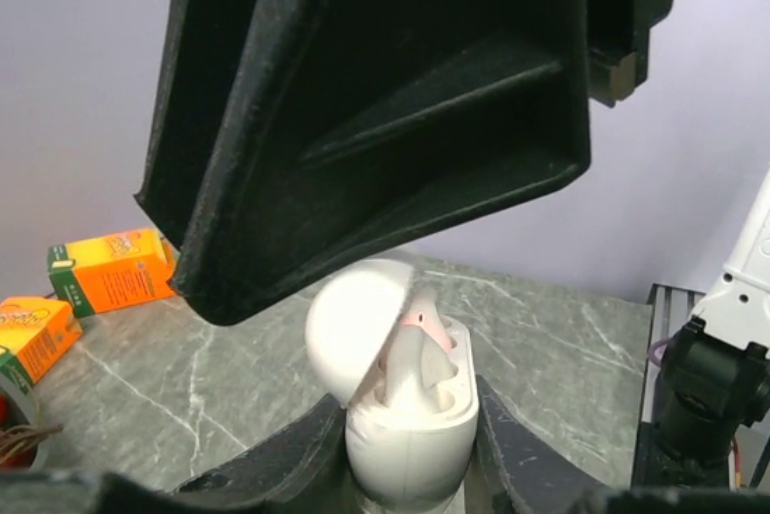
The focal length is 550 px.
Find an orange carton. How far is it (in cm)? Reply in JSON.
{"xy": [111, 273], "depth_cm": 65.8}
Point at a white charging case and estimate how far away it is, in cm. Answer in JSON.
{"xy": [410, 448], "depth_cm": 9.3}
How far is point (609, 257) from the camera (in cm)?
76.0
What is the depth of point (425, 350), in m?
0.109
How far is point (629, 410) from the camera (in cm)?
57.0
